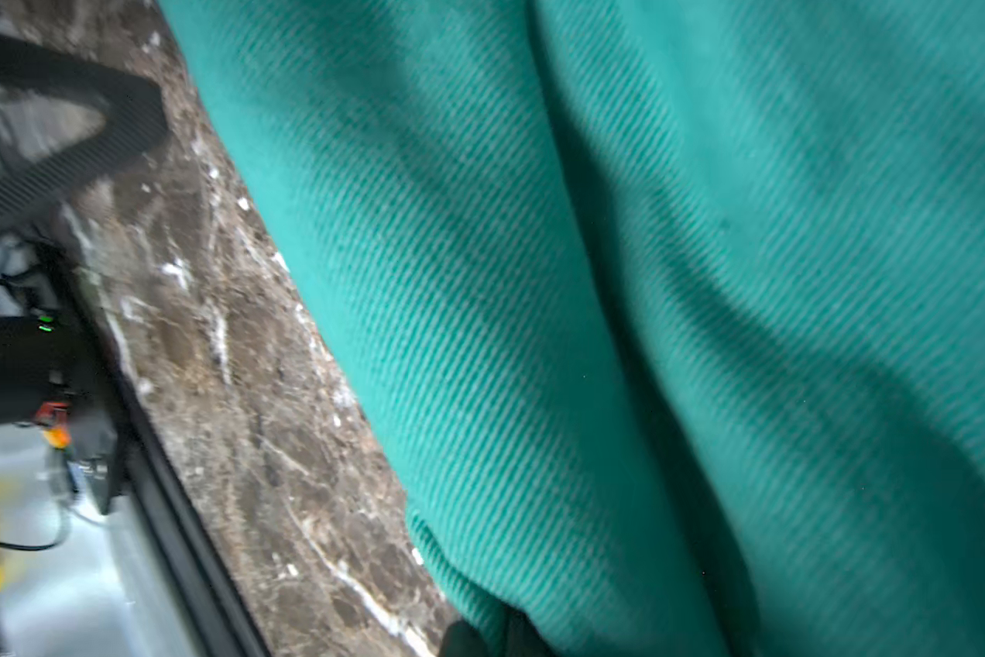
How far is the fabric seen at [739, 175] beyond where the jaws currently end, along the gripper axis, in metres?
Something like 0.007 metres.
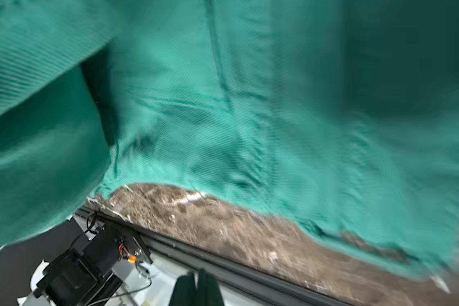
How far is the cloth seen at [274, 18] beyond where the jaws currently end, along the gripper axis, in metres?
Something like 0.040 metres.
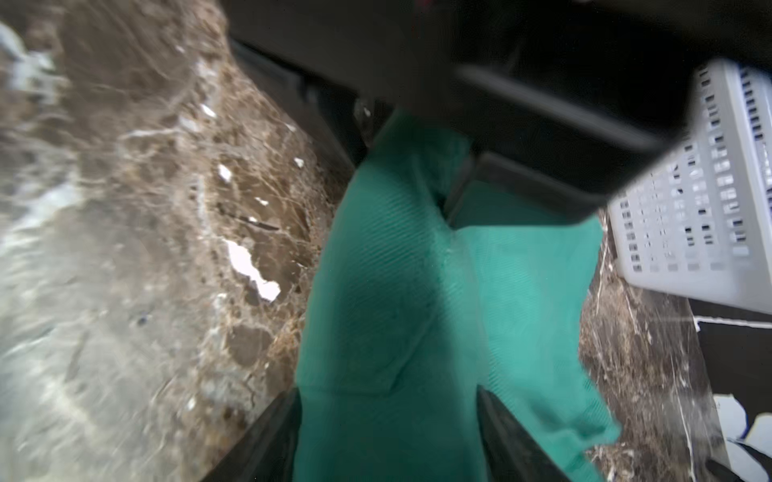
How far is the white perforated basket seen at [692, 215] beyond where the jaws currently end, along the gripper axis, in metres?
Something like 0.159 metres.
